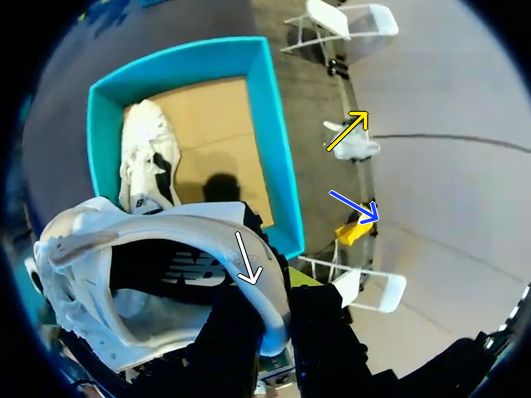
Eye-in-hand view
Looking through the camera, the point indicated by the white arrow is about 0.07 meters away.
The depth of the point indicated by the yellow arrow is 1.18 meters.
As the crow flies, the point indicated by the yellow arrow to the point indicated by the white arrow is 1.55 meters.
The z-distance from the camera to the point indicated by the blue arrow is 1.58 meters.
